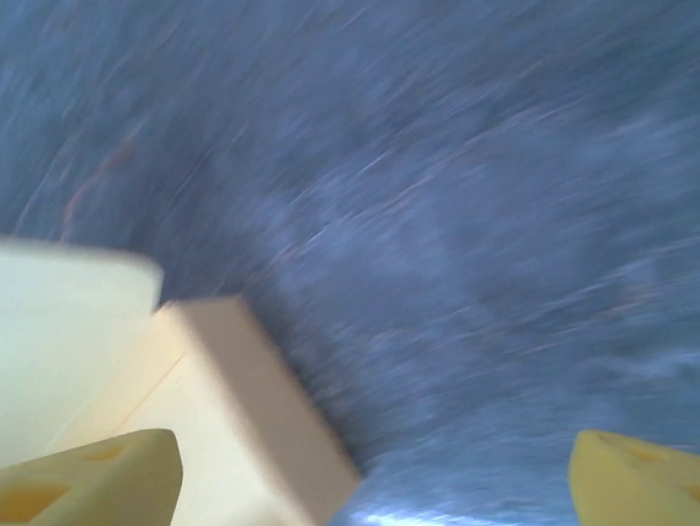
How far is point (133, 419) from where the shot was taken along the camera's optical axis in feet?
0.85

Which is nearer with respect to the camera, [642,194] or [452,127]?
[642,194]

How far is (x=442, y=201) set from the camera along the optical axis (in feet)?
0.58

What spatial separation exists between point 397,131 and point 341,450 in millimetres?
134

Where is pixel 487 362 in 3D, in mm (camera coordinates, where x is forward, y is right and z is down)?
(172, 50, 36)

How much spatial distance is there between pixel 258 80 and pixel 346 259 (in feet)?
0.29

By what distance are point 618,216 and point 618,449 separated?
0.310 feet

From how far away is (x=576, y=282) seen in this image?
0.16 meters

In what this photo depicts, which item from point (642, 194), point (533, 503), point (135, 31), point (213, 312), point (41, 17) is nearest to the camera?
point (642, 194)

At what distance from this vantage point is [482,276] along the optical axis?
17.1 centimetres

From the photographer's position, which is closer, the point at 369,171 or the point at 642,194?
the point at 642,194

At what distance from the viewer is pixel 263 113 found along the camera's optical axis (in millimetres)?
215

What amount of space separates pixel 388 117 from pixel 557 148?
0.06m

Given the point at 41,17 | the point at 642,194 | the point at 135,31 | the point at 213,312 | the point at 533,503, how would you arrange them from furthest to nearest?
the point at 41,17, the point at 135,31, the point at 213,312, the point at 533,503, the point at 642,194

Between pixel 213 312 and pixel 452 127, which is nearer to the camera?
pixel 452 127

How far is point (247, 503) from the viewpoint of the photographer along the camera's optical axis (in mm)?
232

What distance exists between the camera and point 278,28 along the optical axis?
20.8 cm

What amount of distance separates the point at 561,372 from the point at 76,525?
14.5cm

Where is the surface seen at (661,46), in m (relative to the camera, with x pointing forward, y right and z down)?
(0.141, 0.094, -0.065)

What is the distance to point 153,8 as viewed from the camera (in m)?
0.24

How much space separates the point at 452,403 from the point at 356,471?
0.182ft

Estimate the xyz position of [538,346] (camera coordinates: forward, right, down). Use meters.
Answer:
(0.163, 0.065, 0.029)

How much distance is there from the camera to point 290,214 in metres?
0.21
